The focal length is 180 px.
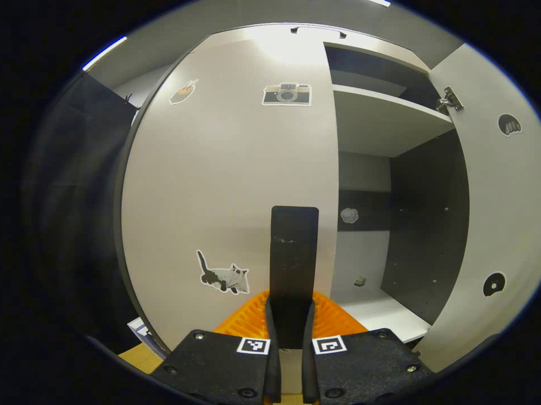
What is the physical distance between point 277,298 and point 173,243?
12.2 centimetres

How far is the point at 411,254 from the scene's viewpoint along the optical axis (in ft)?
1.029

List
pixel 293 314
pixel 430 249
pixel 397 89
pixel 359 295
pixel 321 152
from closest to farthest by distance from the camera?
pixel 293 314, pixel 321 152, pixel 430 249, pixel 397 89, pixel 359 295

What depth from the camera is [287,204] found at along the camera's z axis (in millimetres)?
156

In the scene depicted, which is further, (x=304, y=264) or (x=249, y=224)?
(x=249, y=224)

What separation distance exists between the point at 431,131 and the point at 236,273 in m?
0.414

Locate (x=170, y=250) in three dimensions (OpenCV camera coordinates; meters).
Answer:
(-0.108, 0.057, 0.165)

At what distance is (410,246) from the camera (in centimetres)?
32.4

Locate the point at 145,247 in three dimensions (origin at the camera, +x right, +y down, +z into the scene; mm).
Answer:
(-148, 58, 169)

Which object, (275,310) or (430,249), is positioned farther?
(430,249)

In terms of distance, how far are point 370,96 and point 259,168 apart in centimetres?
20.2

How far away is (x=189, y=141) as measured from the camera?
6.74 inches

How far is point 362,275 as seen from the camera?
0.440 metres

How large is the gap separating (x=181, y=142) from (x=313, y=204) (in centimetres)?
15.7

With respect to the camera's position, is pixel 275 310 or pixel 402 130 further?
pixel 402 130

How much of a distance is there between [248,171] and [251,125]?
5.5 centimetres

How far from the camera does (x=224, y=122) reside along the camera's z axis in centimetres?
16.9

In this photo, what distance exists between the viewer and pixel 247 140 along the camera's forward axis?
165 millimetres

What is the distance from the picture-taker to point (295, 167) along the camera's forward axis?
158 millimetres

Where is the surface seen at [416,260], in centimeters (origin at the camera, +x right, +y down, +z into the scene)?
(32.7, 15.0, 28.9)

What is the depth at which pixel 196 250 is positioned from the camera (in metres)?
0.162

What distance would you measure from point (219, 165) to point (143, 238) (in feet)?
0.434

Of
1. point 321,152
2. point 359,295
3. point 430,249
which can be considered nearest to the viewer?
point 321,152
